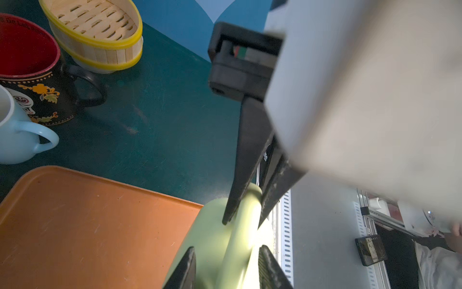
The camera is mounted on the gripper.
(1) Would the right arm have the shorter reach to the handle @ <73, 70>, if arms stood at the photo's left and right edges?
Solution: no
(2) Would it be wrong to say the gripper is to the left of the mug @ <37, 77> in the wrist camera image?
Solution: yes
